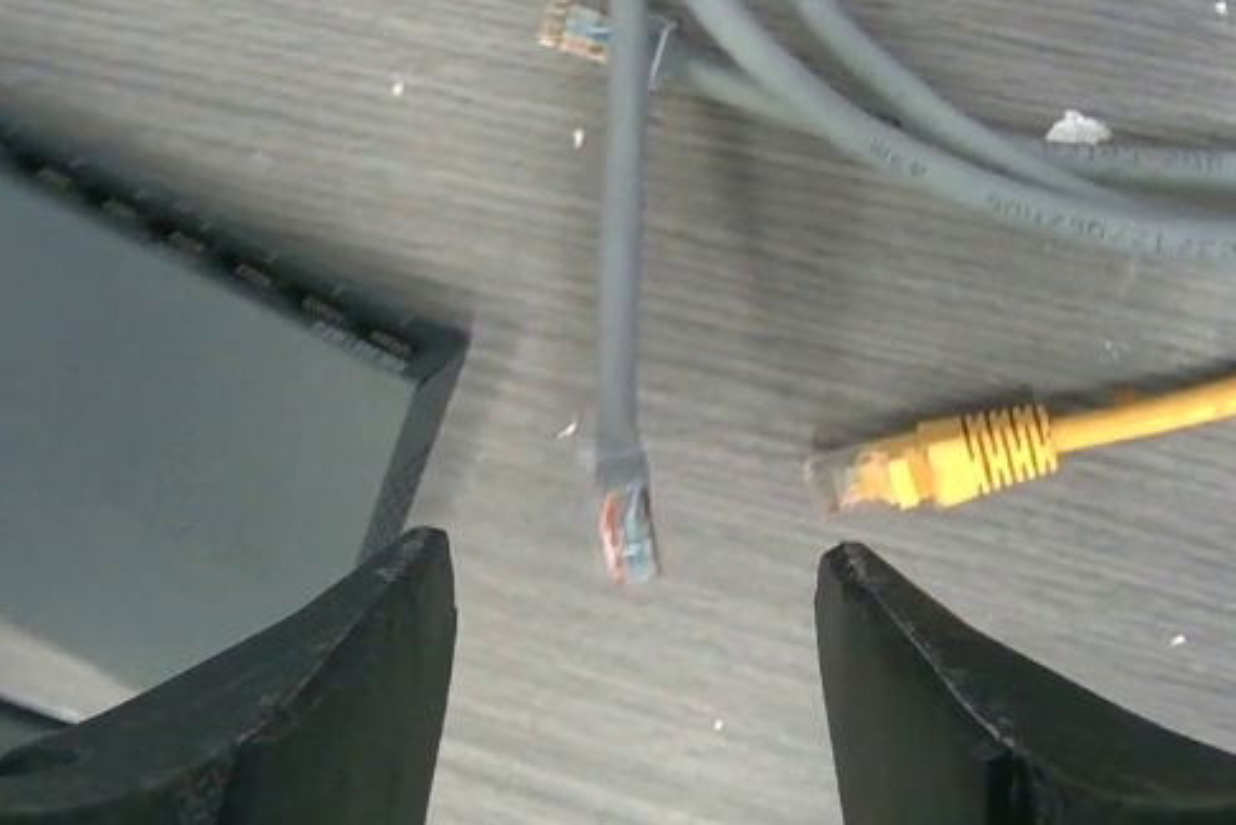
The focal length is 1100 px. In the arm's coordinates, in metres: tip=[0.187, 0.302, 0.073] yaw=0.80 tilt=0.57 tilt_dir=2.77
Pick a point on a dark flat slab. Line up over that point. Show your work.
Dark flat slab: at (24, 397)
Where the gripper would land: (719, 415)
Error right in the image ≈ -0.134 m
Error up in the image ≈ 0.001 m
Image right, in the arm's axes = (cos(yaw), sin(yaw)) = (cos(0.80), sin(0.80)) = (0.697, 0.717)
Image up, in the arm's axes = (-sin(yaw), cos(yaw)) = (-0.717, 0.697)
Move = error right * image right + error up * image up = -0.134 * (0.697, 0.717) + 0.001 * (-0.717, 0.697) = (-0.094, -0.095) m
Target = tip + move = (0.187, 0.302) + (-0.094, -0.095) = (0.093, 0.207) m
Distance to move = sqrt((-0.094)^2 + (-0.095)^2) = 0.134 m
Lined up before moving (within 0.02 m)? 0.134 >= 0.02, so no
